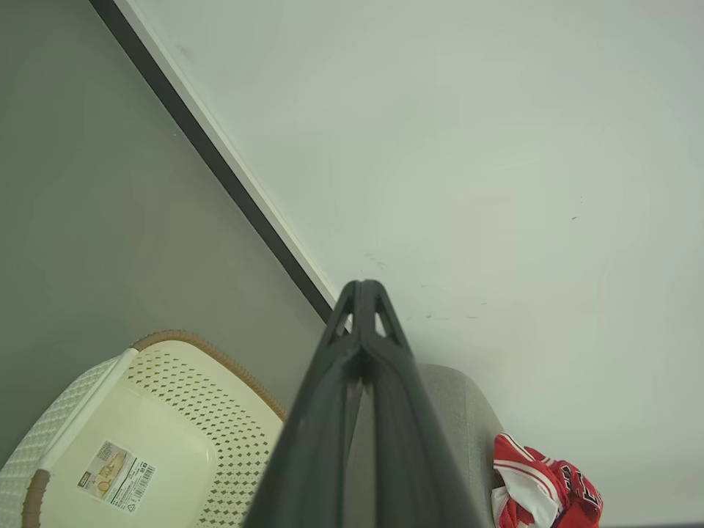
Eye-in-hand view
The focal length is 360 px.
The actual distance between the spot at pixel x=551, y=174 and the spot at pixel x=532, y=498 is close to 53.1 centimetres.
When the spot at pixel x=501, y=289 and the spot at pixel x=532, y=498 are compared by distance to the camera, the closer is the spot at pixel x=532, y=498.
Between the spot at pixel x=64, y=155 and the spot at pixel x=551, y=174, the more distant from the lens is the spot at pixel x=551, y=174.
